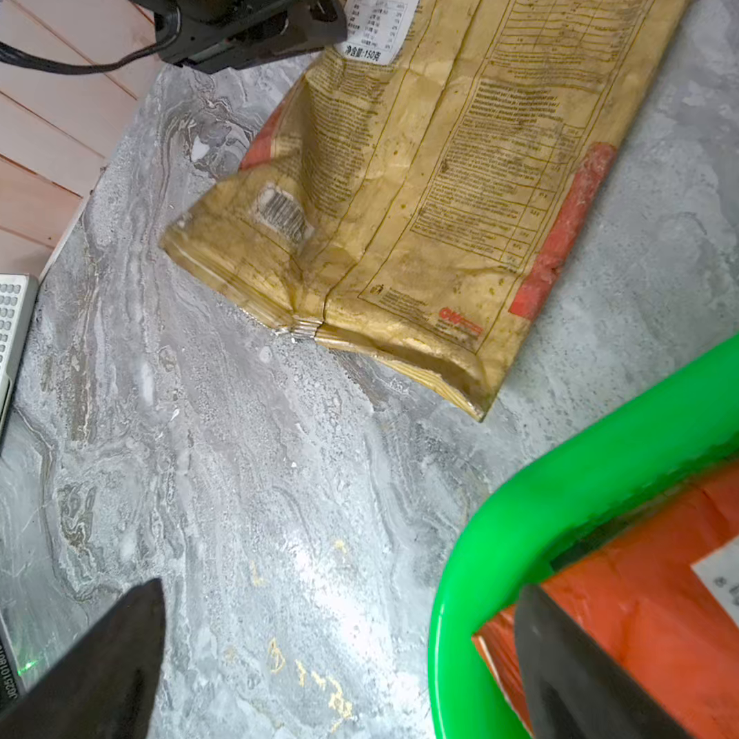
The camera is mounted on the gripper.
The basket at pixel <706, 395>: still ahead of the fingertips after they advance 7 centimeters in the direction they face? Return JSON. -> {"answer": false}
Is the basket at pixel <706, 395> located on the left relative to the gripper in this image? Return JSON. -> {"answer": false}
